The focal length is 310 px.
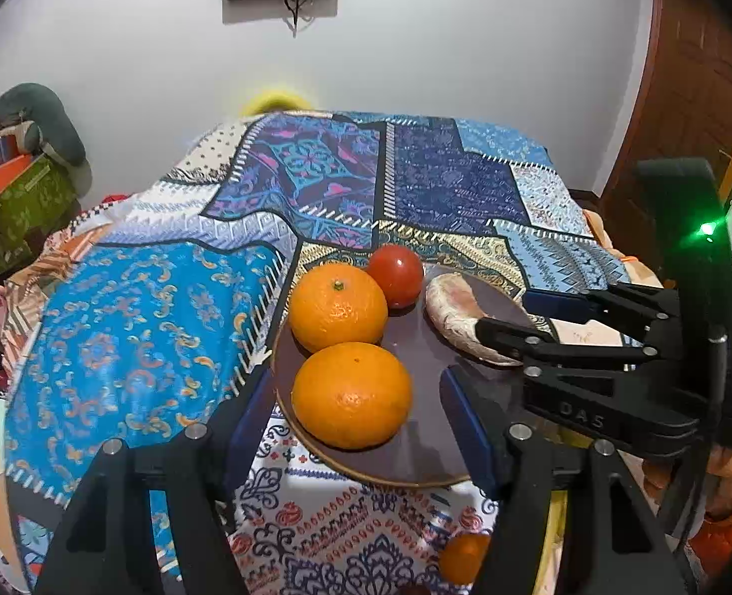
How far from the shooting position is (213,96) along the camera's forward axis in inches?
34.56

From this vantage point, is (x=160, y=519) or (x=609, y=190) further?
(x=609, y=190)

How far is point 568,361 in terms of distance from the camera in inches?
4.56

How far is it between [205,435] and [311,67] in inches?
48.92

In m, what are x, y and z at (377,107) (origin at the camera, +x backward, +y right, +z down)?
(-1.101, 0.051, -0.782)

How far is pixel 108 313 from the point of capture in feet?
0.568

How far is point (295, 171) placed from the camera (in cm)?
35.4

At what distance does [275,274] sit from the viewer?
24.5cm

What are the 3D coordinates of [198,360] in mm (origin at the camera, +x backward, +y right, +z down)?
(-187, -115, 44)

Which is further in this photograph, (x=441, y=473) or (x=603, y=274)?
(x=603, y=274)

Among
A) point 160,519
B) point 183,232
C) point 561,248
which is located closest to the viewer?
point 160,519

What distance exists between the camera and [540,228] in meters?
0.377

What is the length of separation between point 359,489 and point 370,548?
37 mm

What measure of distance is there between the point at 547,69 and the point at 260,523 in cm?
182.5

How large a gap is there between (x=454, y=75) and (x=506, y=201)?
104.8 cm

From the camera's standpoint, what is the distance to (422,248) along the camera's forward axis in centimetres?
33.0

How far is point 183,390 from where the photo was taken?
16.9 cm

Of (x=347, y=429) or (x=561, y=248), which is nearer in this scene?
(x=347, y=429)

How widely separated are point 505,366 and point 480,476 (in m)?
0.154

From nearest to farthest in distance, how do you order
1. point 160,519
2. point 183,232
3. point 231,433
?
1. point 231,433
2. point 160,519
3. point 183,232

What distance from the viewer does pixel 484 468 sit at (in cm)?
6.6

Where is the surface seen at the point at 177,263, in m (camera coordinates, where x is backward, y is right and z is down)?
(-0.223, -0.158, -0.028)

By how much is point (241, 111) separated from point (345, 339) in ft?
3.849
